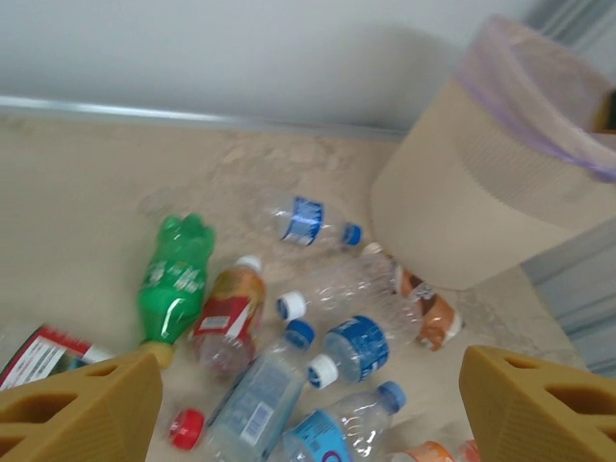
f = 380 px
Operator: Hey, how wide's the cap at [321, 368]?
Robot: 0.032 meters
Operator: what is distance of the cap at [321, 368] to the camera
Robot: 0.383 meters
